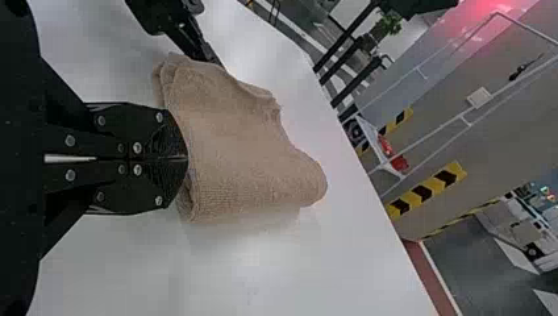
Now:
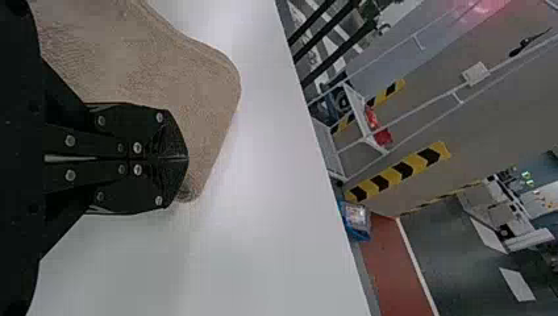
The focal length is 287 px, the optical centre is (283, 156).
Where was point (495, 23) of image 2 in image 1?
[490, 51]
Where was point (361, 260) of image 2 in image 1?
hidden
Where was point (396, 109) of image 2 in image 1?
[408, 136]
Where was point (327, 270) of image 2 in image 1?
[397, 269]
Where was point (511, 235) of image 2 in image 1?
[540, 253]
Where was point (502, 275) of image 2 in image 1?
[538, 298]
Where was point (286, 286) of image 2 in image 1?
[375, 278]
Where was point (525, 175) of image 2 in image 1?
[544, 190]
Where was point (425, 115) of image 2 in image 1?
[437, 139]
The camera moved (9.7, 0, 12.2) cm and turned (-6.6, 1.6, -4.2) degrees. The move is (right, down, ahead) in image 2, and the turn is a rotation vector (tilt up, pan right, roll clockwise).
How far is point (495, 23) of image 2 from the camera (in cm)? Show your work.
Same point in image 1: (490, 51)
Lens distortion: small
Corrected for the turn = (490, 51) rotated by (6.6, -1.6, 4.2) degrees = (496, 30)
Disparity in y = 30 − 23 = 7 px, too small to triangulate
Estimated depth ≈ 181.0 cm
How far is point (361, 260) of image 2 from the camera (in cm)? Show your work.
Same point in image 1: hidden, so can't triangulate
Estimated depth ≈ 198.3 cm
